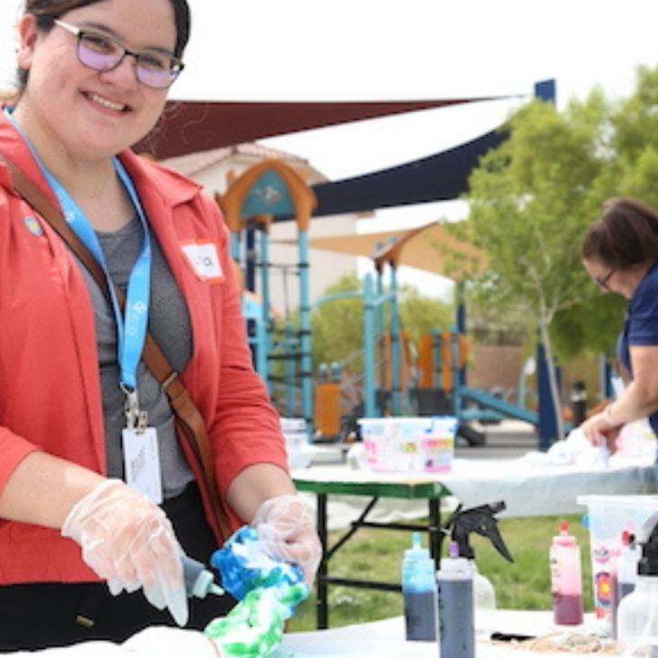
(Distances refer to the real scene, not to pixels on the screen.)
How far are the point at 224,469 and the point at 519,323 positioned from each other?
3406 centimetres

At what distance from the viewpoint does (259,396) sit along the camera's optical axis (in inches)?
81.2

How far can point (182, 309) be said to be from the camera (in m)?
1.90

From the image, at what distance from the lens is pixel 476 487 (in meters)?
4.51

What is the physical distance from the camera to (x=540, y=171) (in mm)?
20551

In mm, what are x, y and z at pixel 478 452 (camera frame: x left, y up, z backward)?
(-1987, -1652, -18119)

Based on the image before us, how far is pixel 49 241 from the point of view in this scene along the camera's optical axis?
174 cm

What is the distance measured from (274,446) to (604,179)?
1903 centimetres

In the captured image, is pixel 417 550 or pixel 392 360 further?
pixel 392 360

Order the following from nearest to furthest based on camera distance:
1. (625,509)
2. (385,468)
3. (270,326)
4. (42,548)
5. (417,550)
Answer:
(42,548) < (417,550) < (625,509) < (385,468) < (270,326)

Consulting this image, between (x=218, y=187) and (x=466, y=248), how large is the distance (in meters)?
10.1

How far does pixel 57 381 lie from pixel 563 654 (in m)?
0.80

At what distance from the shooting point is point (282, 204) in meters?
16.1

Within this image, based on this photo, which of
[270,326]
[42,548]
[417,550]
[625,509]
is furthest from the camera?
[270,326]

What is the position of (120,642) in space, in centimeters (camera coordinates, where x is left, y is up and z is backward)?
(28, -42, -181)

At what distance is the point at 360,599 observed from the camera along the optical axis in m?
6.59

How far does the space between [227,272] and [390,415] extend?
1693cm

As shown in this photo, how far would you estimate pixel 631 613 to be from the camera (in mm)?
1930

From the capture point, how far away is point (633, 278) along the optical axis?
418 centimetres

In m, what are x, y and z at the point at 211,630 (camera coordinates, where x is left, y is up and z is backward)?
(0.15, -0.38, -1.70)

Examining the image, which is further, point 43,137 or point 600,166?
point 600,166

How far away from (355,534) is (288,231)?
30019 mm

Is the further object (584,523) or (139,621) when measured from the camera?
(584,523)
